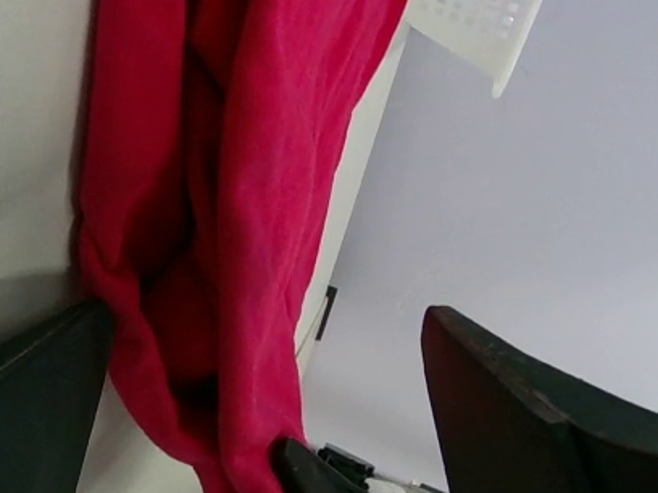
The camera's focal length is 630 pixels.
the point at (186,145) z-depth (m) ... 0.139
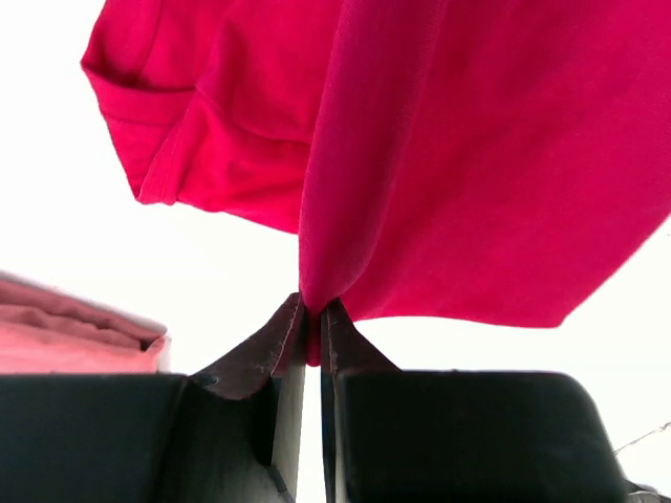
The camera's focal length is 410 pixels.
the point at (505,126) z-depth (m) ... 0.188
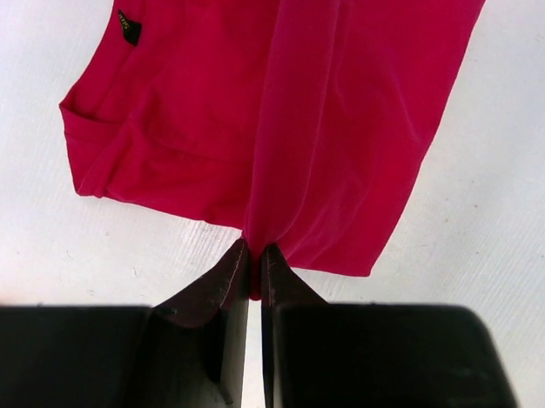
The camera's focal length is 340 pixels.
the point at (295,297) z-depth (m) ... 0.085
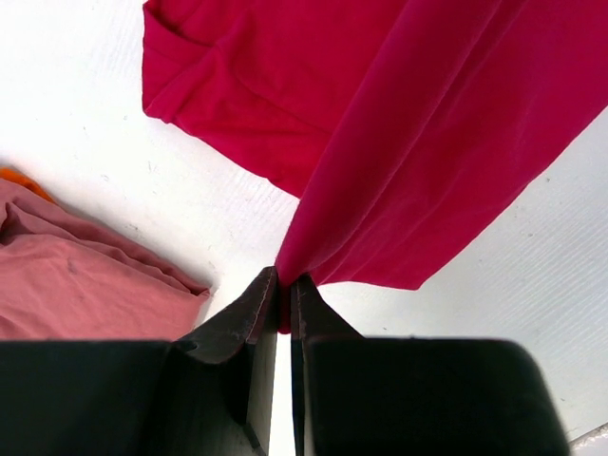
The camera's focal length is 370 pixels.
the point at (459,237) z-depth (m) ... 0.249
